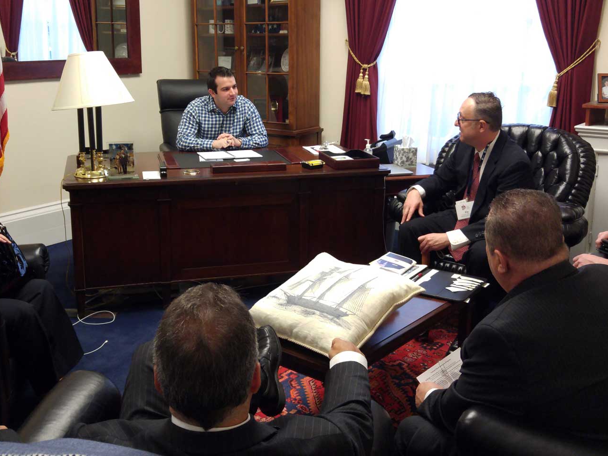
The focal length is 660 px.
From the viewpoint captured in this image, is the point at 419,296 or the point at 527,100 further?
the point at 527,100

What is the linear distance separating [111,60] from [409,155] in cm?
247

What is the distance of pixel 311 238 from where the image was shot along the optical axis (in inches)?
146

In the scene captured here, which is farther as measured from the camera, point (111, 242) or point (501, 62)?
point (501, 62)

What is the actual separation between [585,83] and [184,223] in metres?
2.81

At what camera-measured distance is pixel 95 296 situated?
3564 millimetres

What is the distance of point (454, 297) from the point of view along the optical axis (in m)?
2.52

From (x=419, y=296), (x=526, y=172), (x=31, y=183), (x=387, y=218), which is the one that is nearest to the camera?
(x=419, y=296)

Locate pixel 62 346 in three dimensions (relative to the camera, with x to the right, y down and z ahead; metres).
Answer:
(-1.02, 0.50, 2.73)

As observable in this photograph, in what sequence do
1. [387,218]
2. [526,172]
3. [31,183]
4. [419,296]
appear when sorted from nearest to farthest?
[419,296] → [526,172] → [387,218] → [31,183]

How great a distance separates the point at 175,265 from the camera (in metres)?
3.53

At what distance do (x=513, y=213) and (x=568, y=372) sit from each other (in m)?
0.41

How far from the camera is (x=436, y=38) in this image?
4.97 metres

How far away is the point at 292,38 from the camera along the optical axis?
204 inches

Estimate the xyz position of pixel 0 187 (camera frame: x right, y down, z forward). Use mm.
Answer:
(-2067, -276, 4390)

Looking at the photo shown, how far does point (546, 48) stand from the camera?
180 inches

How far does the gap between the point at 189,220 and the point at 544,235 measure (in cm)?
218

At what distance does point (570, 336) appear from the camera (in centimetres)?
153

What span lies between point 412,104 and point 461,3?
806mm

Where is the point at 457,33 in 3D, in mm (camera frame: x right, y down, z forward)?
(1115, -1415, 4872)

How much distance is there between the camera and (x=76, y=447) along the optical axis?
1.00m

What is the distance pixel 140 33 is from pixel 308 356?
12.9 feet

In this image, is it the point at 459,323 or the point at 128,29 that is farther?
the point at 128,29
